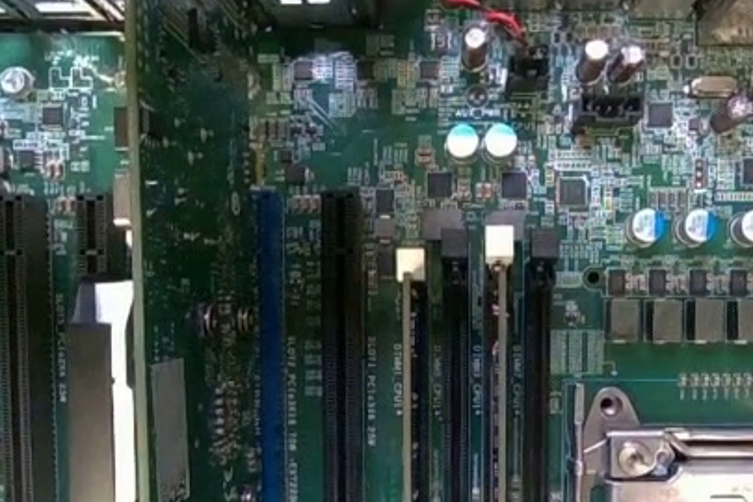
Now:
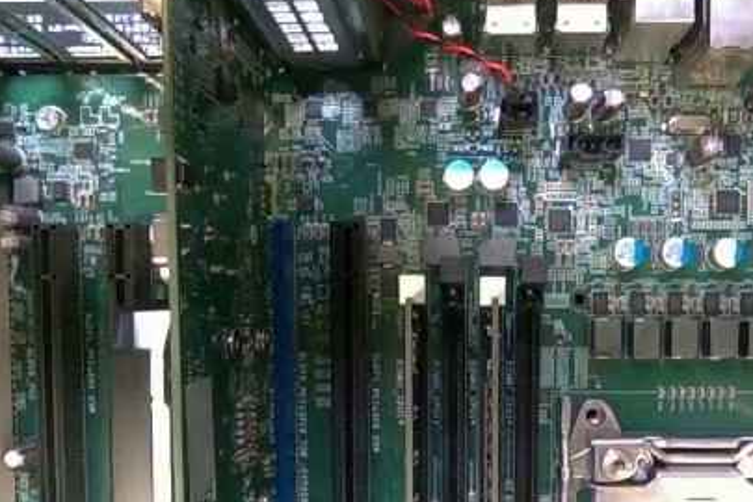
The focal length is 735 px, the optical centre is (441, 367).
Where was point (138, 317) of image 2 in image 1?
[100, 288]
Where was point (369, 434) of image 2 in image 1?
[363, 425]
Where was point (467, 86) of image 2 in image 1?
[471, 43]
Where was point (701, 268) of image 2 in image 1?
[727, 244]
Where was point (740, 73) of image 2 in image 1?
out of view
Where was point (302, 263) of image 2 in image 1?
[291, 238]
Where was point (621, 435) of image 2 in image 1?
[640, 427]
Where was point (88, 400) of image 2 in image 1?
[59, 389]
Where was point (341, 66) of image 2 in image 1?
[333, 23]
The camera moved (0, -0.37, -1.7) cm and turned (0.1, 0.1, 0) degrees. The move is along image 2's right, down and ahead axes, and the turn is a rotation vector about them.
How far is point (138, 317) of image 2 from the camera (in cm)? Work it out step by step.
In image 1: (100, 288)
Lens distortion: small
With the camera's turn undone = (100, 288) rotated by (-0.1, -0.1, 0) degrees = (99, 289)
Parallax in x = 99 - 138 = -39 px
Pixels from centre = 99 - 441 = -342 px
Depth = (focal length * move right - pixels from centre * move ahead) / parallax = (735 * 0 - (-342) * (-1.7)) / (-39) = (0 - 581.4) / (-39) = -581.4 / (-39) = 14.9 cm
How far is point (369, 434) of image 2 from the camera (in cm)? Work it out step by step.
In image 1: (363, 425)
Lens distortion: small
With the camera's turn undone = (363, 425) rotated by (-0.1, -0.1, 0) degrees = (362, 426)
Parallax in y = 426 - 434 = -8 px, too small to triangulate
Depth by eye ~ 20.4 cm
